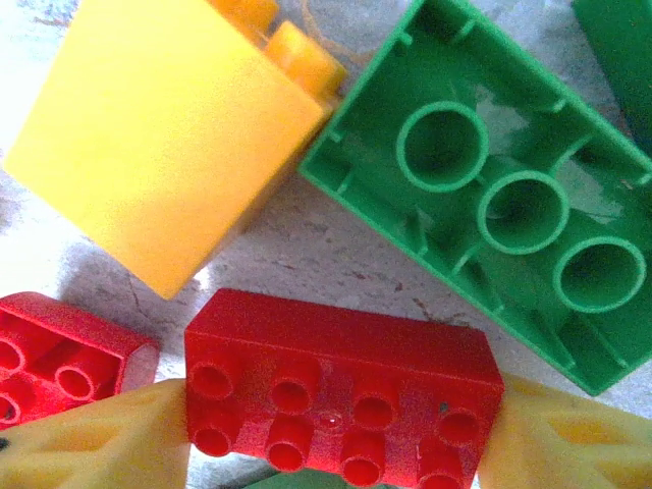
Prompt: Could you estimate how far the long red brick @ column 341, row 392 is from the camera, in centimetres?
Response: 7.9

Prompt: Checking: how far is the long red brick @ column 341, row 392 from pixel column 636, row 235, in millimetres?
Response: 62

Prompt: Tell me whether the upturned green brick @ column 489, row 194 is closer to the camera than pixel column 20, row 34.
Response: yes

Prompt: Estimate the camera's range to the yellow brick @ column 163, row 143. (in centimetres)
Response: 5.3

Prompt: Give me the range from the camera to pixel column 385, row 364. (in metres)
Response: 0.076

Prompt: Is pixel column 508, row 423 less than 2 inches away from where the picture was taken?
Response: no

